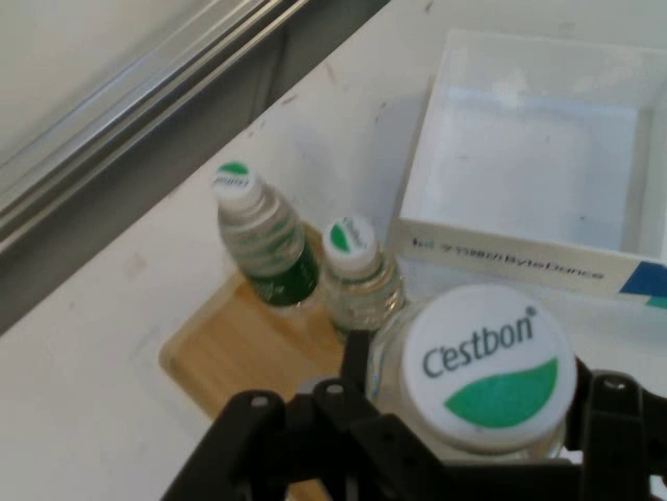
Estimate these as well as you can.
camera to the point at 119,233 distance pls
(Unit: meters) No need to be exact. 0.94 m
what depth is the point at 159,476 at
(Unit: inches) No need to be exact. 21 in
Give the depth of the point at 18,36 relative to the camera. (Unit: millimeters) 621 mm
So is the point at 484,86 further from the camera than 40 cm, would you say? yes
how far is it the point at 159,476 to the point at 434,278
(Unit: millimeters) 285 mm
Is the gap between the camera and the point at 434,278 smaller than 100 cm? yes
